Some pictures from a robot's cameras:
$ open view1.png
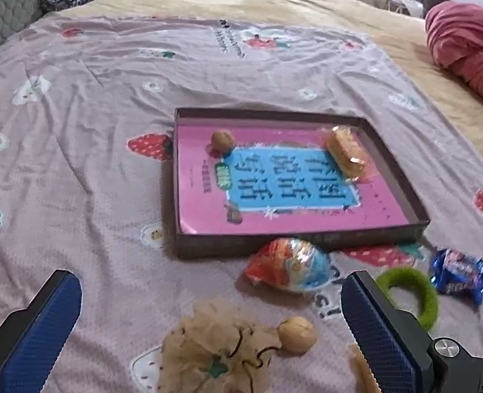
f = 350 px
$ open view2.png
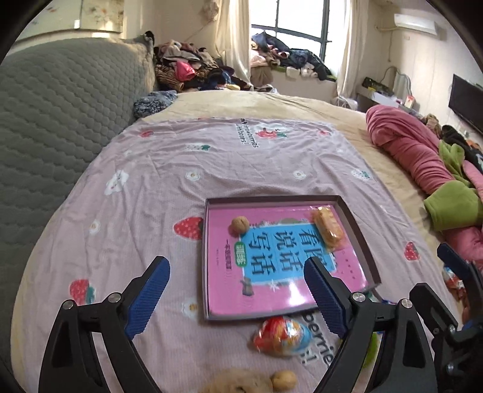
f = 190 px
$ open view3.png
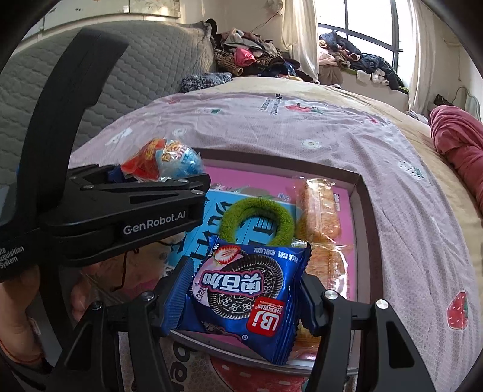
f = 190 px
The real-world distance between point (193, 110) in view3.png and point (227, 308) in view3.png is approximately 53.1 centimetres.
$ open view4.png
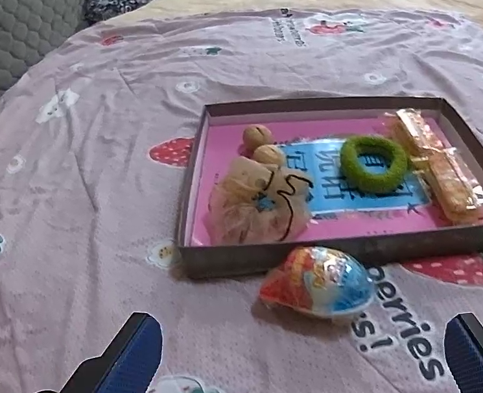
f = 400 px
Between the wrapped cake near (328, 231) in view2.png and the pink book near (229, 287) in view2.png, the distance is 20.5 centimetres.
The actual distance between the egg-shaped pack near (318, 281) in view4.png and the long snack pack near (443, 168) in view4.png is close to 18.1 centimetres.
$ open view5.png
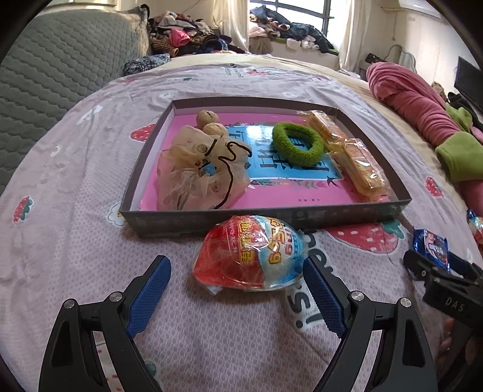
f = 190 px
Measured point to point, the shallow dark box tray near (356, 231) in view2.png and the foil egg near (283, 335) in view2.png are 25.9 centimetres apart.
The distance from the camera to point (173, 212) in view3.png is 8.5 centimetres.
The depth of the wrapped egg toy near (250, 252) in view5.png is 9.9 centimetres.
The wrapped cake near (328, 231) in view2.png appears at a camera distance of 32.3 centimetres.
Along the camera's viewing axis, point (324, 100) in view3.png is 64.7 centimetres out.
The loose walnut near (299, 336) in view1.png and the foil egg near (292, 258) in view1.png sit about 7.0 centimetres from each other.
